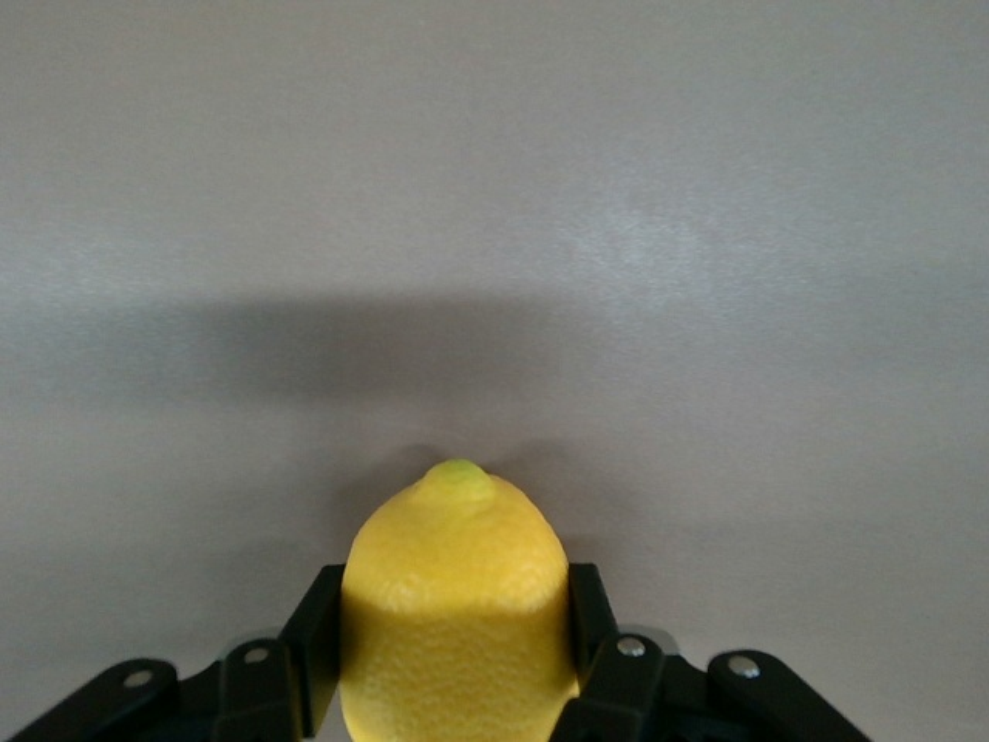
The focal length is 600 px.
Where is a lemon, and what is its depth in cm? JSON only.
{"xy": [455, 648], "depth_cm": 12.7}
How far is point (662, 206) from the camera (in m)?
0.163
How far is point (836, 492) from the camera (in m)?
0.171
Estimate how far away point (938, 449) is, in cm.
17.0
